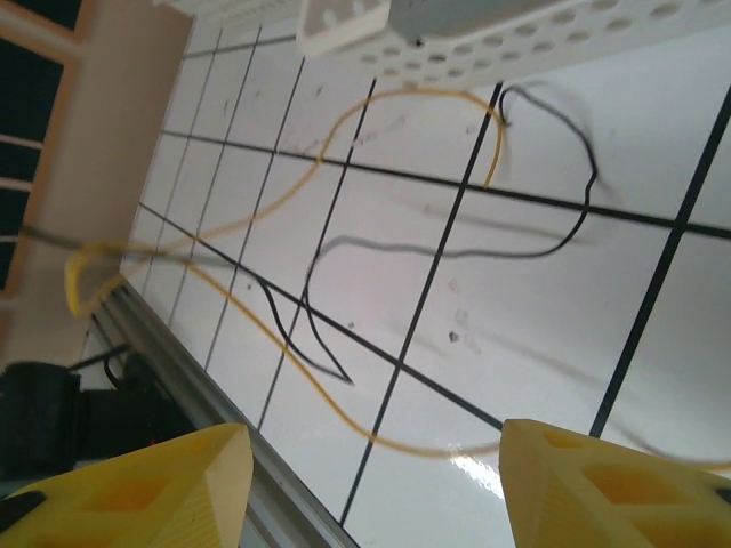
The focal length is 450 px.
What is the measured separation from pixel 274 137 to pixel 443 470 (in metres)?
0.29

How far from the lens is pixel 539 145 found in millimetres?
207

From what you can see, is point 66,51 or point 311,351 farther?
point 66,51

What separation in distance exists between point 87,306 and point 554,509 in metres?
0.74

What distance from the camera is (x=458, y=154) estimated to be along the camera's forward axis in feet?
0.79

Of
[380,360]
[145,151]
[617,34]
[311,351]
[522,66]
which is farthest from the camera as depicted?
[145,151]

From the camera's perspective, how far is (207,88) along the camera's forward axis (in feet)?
1.66

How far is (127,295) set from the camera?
57.9 cm

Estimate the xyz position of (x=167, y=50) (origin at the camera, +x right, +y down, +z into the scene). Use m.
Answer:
(-0.282, -0.325, 0.636)

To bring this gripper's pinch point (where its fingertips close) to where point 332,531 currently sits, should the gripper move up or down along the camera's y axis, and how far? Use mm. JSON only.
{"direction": "down", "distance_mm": 109}

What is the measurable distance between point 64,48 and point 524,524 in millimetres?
723

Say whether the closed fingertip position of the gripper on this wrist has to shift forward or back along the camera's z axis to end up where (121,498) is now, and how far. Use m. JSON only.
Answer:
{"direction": "back", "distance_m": 0.022}

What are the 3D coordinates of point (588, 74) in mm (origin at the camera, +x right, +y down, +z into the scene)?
(98, -89, 196)

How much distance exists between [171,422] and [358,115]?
1.047ft

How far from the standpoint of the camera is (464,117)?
241mm

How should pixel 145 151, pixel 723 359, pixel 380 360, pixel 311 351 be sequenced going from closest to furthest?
pixel 723 359
pixel 380 360
pixel 311 351
pixel 145 151

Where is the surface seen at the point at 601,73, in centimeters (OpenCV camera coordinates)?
(10.2, -8.8, 19.2)

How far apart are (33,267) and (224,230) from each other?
1.245ft

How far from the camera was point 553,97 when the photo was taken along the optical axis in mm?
206

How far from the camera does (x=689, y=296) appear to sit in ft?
0.51

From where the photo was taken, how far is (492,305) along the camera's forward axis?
0.689 ft

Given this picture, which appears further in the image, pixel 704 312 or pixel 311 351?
pixel 311 351

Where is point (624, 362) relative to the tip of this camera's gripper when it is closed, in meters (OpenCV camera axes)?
(0.095, -0.003, 0.074)

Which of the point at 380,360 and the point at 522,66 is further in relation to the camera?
the point at 380,360

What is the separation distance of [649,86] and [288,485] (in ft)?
0.95

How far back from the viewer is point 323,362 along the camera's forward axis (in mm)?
287

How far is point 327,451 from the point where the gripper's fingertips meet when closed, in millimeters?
192
